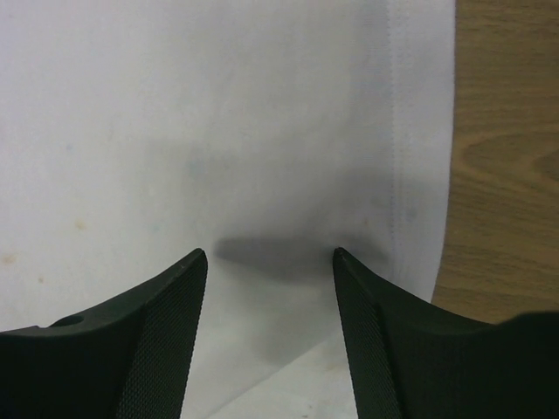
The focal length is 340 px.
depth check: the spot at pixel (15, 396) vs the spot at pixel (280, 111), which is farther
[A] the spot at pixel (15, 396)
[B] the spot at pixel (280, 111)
B
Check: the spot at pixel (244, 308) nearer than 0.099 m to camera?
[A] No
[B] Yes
A
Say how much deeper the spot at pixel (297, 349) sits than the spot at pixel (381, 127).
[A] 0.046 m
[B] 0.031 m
A
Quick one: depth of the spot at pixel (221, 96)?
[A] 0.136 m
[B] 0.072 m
A
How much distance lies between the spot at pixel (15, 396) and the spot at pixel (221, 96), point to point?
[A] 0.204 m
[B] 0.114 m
B
